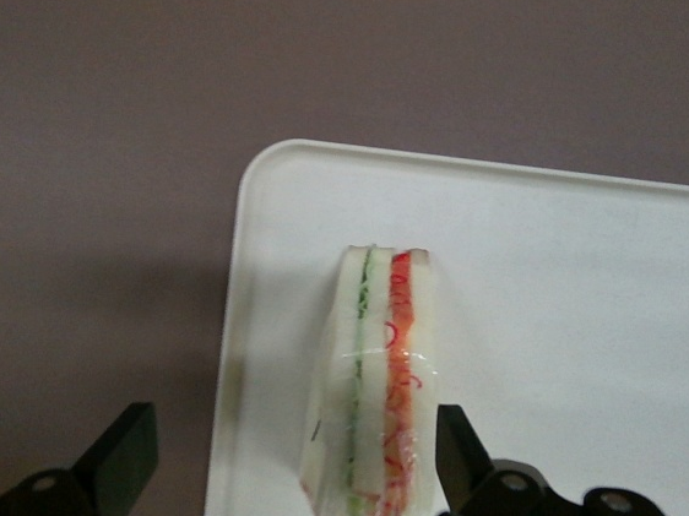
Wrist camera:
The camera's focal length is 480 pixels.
Tell me if pixel column 643, row 1 is farther away than the sandwich @ column 380, row 387.
Yes

Say the depth of pixel column 457, row 123. Report lengths in centimetres. Just the number.
28.3

Determine whether pixel column 520, row 348 is positioned at a distance of less than 10 centimeters from the camera.
No

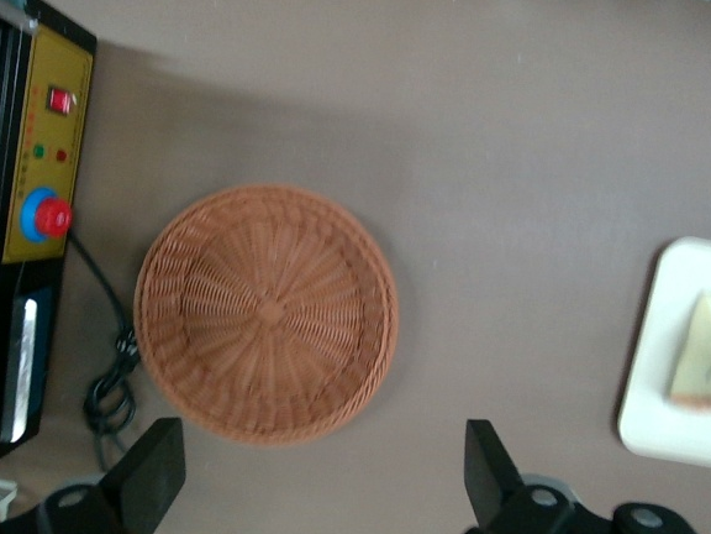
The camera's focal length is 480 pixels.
Tell me if pixel column 57, row 509 is farther away than pixel column 72, row 419.
No

Say the depth of the basket @ column 266, row 314. Report lengths in centimetres. Just the number.
57.0

Determine whether pixel column 449, row 366 is positioned at a distance of less than 100 centimeters from the camera.
Yes

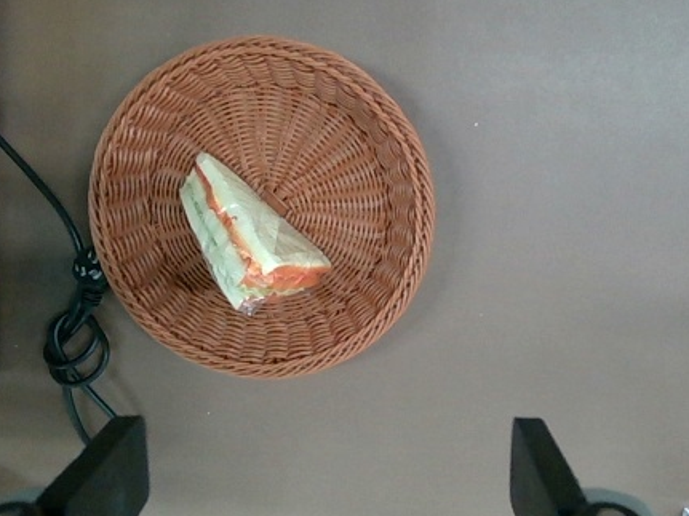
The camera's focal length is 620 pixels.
Tell me if pixel column 200, row 489 is farther away than pixel column 155, row 182.
Yes

Say the depth of the reddish-brown basket @ column 362, row 142. Report lengths in centimetres. Just the number.
54.9

Determine whether pixel column 458, row 112 is positioned at a distance of less than 24 centimeters from the camera.
No

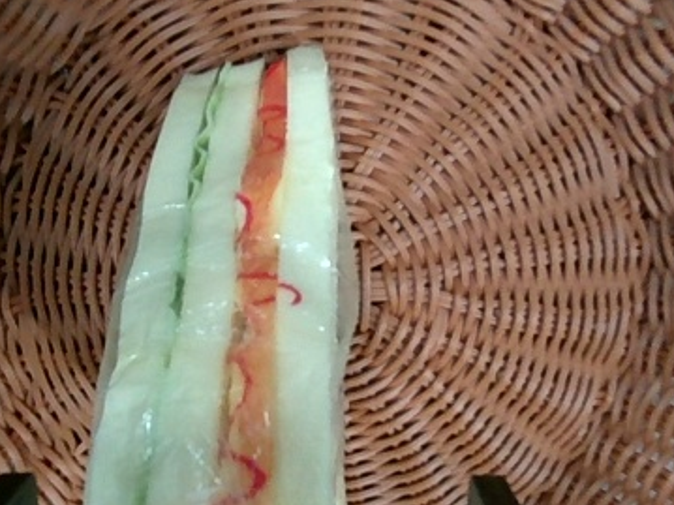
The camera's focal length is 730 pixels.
Tell me if pixel column 614, row 295 is farther away than the sandwich @ column 229, row 355.
Yes

Say the depth of pixel column 646, row 4. Report lengths in centimetres. Just the number.
20.8

Determine whether pixel column 107, row 466 is positioned at a distance of less than 30 centimeters from the camera.
Yes

